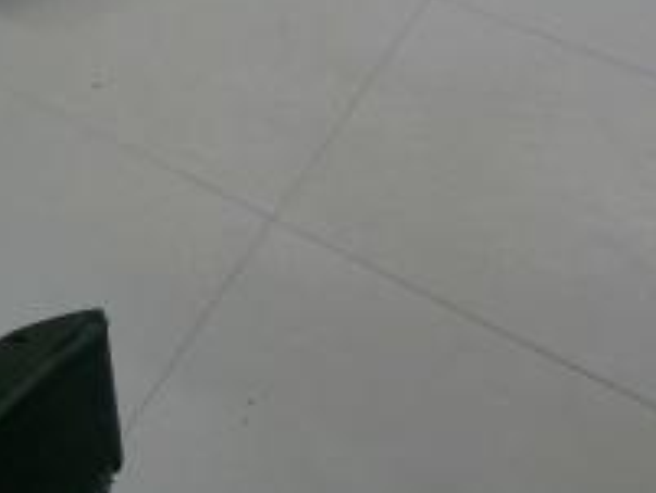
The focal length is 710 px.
Input: What is the distance between the camera and point column 598, row 119? Give it in m. Answer in JSON.
Output: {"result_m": 0.203}
Input: I'd like the distance from the camera to point column 393, row 298. Give it in m. Answer in JSON.
Output: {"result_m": 0.186}
Input: What's the 3D distance point column 520, row 145 to point column 556, row 217? Give it in m. Answer in JSON.
Output: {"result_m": 0.025}
Input: Where along the depth axis is point column 285, row 298, counting from the camera? Give it in m. Answer in JSON.
Output: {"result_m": 0.191}
Input: quick q: point column 556, row 217 under 0.39 meters from the cam? Answer in JSON.
Output: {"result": true}
Input: Depth reading at point column 243, row 217? Give it in m. Answer in JSON.
Output: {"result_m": 0.204}
Input: Please tell me the depth of point column 520, row 145 as seen from the camera. Give it in m. Answer in JSON.
Output: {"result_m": 0.203}
Input: Distance, point column 243, row 217 to point column 96, row 115? Give it in m. Answer in JSON.
Output: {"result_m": 0.061}
